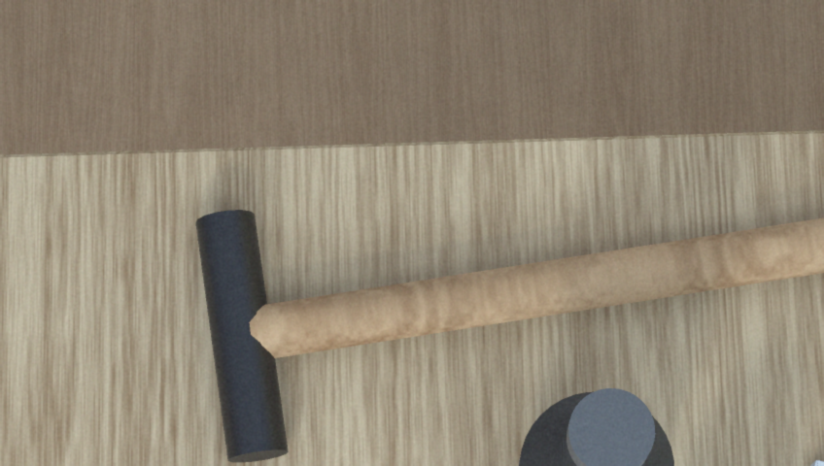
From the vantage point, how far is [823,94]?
196.1 centimetres

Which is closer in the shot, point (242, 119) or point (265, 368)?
point (265, 368)

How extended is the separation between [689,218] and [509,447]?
13.4cm

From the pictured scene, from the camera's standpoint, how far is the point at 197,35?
198.6cm

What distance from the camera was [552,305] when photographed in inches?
40.37

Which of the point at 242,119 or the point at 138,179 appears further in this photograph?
the point at 242,119

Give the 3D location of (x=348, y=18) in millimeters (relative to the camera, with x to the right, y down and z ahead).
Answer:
(-55, -185, 1987)

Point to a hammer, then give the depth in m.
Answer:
(446,304), 1.022 m

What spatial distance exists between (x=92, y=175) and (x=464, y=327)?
0.19 m

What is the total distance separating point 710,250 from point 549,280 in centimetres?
7.3

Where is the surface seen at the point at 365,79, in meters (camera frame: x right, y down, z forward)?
(-0.039, -0.132, 1.973)

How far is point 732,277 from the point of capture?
1.03 meters

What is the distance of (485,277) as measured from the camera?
1.03 m

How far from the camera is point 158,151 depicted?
106.9cm

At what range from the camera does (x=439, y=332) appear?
103.1cm

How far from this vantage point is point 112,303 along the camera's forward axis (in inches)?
41.39

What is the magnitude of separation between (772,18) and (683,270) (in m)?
0.99
